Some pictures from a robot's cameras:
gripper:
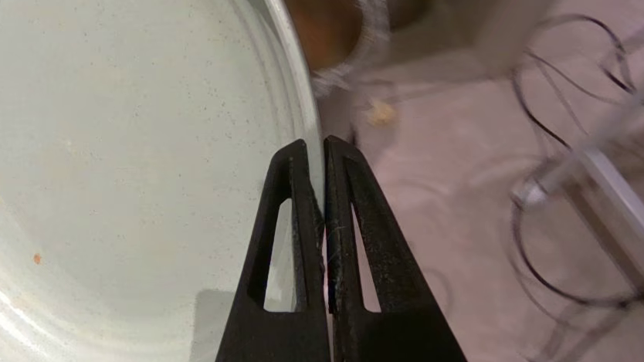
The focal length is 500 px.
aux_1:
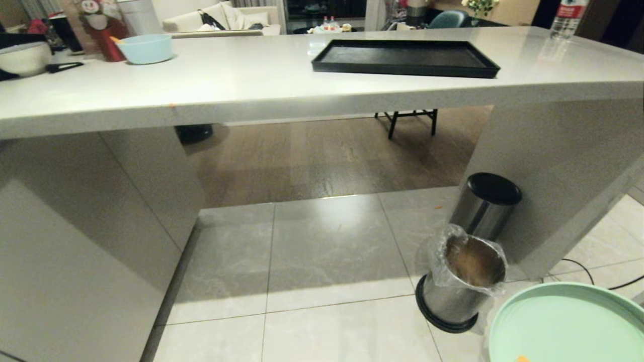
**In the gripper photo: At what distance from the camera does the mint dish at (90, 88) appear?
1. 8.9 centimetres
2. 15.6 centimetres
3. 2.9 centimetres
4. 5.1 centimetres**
2

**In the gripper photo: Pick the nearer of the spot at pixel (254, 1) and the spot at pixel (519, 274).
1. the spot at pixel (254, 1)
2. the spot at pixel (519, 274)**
1

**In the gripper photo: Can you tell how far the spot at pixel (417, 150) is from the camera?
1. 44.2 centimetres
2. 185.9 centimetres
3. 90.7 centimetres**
3

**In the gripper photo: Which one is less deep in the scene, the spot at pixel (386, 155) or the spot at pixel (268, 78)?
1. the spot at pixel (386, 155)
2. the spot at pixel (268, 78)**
2

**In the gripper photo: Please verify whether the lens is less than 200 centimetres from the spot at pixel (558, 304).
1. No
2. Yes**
2

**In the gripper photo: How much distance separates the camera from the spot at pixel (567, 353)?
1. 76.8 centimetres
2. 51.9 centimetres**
1

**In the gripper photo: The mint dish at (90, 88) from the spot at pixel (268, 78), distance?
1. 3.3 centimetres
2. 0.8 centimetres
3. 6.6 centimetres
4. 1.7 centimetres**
3

